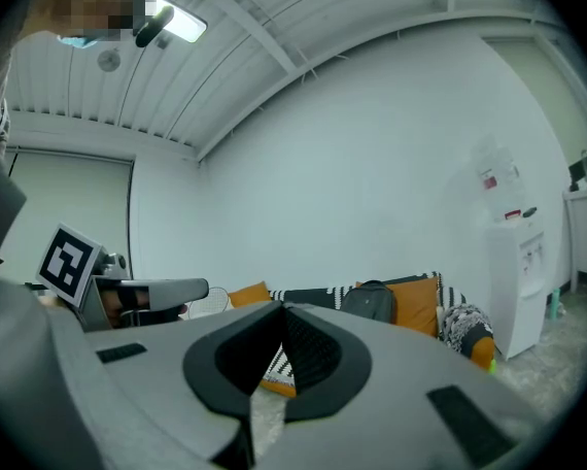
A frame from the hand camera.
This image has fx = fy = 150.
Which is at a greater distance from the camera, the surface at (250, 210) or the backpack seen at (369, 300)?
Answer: The surface at (250, 210) is further.
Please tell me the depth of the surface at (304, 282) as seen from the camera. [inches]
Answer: Its depth is about 53.8 in.
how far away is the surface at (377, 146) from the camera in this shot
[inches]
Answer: The depth is 40.0 in.
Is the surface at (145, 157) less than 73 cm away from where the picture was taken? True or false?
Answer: false
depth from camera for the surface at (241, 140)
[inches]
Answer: Estimated at 68.5 in.
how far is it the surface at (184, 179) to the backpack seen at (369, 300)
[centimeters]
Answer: About 254.8 cm apart.
